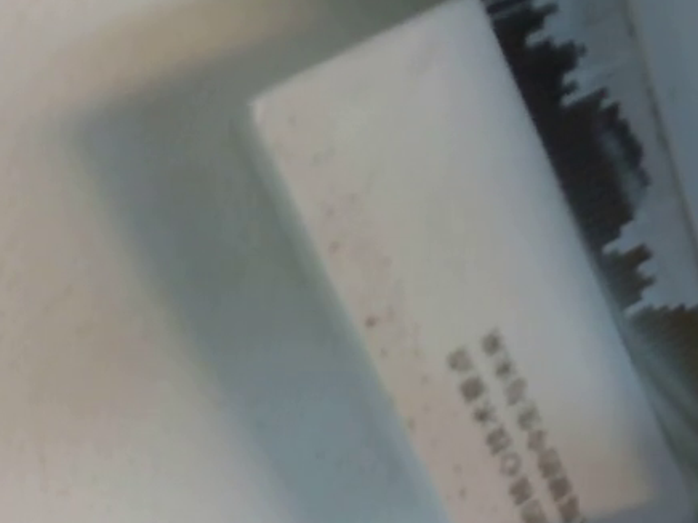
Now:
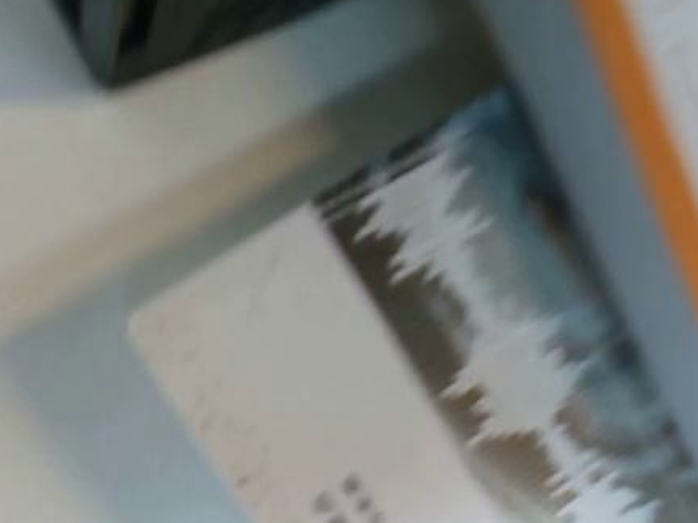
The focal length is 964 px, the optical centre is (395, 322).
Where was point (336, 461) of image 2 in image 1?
[478, 315]
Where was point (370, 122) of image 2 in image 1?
out of view
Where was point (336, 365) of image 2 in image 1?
[489, 201]
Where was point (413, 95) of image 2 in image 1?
out of view
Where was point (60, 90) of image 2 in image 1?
out of view
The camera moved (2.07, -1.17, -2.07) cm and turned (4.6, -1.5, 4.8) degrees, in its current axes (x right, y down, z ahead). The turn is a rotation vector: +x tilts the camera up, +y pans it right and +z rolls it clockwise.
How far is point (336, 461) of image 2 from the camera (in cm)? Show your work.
Match in image 1: (478, 315)
Lens distortion: small
Corrected for the turn = (478, 315) rotated by (-4.6, 1.5, -4.8) degrees = (506, 384)
Parallax in x = 506 - 336 = 170 px
Pixels from centre = 506 - 395 = 111 px
Depth = (focal length * move right - pixels from centre * move ahead) / parallax = (964 * 2.07 - 111 * (-2.07)) / 170 = (1995.48 - (-229.77)) / 170 = 2225.25 / 170 = 13.1 cm
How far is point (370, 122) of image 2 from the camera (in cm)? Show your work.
Match in image 1: out of view, so can't triangulate
Depth by eye ~ 14.5 cm
